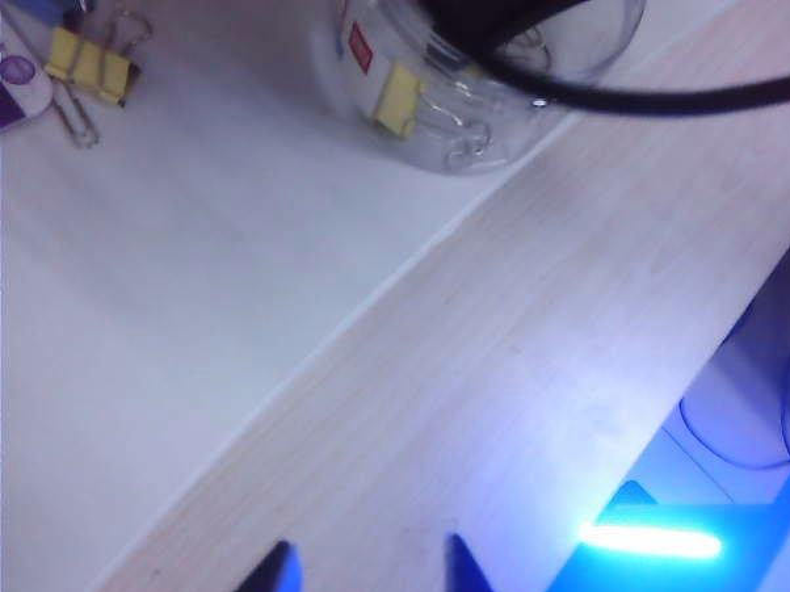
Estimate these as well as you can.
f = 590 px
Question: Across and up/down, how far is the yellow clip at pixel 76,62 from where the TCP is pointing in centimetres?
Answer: The move is 11.2 cm to the left and 5.7 cm up.

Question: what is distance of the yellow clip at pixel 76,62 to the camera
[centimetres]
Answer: That's 20.2 cm.

